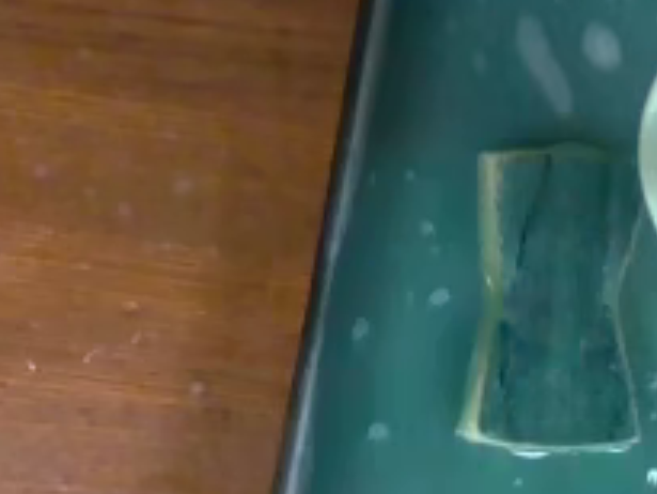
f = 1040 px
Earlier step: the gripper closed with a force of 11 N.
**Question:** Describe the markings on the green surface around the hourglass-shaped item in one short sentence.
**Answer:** It is dotted with small pale spots and smudges.

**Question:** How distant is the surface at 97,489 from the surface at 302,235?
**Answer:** About 4.0in, straight-line.

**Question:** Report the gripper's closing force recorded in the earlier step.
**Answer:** 11 N

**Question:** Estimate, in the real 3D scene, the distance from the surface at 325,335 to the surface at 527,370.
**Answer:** About 2.6in.

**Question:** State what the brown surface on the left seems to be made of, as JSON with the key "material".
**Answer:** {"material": "wood"}

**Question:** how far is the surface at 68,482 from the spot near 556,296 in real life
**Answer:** 6.5in or so.

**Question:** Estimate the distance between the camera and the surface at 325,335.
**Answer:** Depth: 13.4in.

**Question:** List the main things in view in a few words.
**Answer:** brown tabletop, green tray, hourglass-shaped item, pale rounded edge

